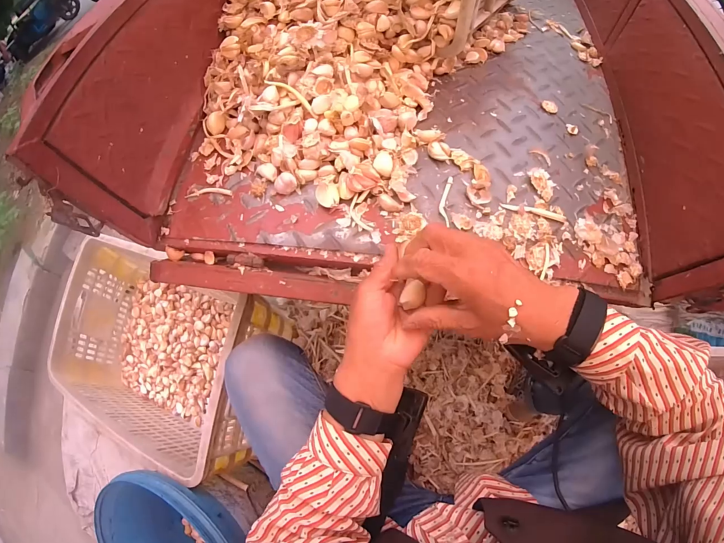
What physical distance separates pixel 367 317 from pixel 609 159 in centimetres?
41.6

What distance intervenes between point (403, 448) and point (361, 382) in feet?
0.286

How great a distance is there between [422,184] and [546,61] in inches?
14.11

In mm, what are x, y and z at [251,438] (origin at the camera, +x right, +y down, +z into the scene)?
(-153, 213, 398)

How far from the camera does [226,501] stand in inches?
19.42

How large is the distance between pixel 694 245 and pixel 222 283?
1.688 ft

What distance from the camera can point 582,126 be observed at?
402 mm

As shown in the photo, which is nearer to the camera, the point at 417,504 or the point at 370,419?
the point at 370,419

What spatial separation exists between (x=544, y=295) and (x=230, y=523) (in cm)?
58.1

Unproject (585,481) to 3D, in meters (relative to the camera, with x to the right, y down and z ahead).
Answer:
(0.237, 0.229, 0.263)

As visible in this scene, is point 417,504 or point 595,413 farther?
point 417,504

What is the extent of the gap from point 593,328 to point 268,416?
362mm

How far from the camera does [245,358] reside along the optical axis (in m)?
0.408

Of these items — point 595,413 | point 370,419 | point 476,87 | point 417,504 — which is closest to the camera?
point 370,419

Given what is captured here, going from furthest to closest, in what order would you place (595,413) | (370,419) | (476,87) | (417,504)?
1. (476,87)
2. (417,504)
3. (595,413)
4. (370,419)

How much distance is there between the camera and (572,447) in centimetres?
29.4

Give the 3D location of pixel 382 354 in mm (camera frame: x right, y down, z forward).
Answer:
(16, 67, 273)

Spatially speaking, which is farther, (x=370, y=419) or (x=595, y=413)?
(x=595, y=413)

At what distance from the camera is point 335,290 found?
365 mm

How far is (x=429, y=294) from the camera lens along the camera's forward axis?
302 mm

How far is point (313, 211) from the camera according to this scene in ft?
1.253

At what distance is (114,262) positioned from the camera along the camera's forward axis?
0.783m

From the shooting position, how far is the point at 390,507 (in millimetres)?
350
